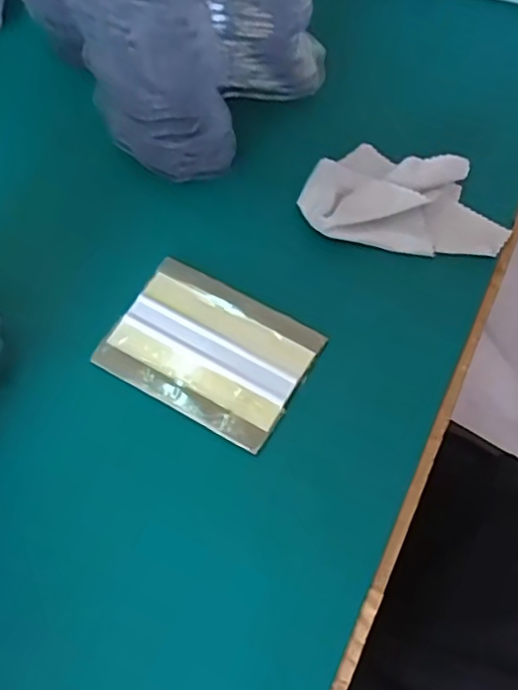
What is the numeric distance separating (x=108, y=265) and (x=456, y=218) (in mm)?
275

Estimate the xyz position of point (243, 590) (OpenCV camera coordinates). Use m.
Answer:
(-0.008, 0.134, 0.327)

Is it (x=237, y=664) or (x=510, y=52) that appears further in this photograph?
(x=510, y=52)

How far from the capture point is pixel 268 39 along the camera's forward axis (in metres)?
0.38

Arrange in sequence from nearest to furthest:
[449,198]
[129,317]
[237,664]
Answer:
[237,664] → [129,317] → [449,198]

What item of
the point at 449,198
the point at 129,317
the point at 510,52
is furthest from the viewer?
the point at 510,52

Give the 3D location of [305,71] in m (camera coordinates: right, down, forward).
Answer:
(0.028, -0.170, 0.402)

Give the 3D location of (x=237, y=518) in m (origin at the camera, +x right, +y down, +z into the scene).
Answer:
(-0.012, 0.100, 0.349)

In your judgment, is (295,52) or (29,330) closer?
(295,52)

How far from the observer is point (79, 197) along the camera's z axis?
0.49m

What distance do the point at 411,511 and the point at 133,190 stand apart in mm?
328

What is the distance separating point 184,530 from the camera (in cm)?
34.2

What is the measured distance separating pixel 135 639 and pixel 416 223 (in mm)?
270

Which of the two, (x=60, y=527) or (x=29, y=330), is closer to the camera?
(x=60, y=527)

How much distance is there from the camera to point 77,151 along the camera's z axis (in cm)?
48.1

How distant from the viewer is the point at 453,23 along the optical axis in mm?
469

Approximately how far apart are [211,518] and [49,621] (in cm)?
10.2

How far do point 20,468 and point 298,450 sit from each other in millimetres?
158

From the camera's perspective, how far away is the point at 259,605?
1.060ft

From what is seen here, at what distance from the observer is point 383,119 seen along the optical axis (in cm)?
53.6

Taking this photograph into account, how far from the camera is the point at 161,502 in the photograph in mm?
347

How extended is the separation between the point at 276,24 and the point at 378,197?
0.12 meters

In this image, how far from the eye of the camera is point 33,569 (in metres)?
0.30
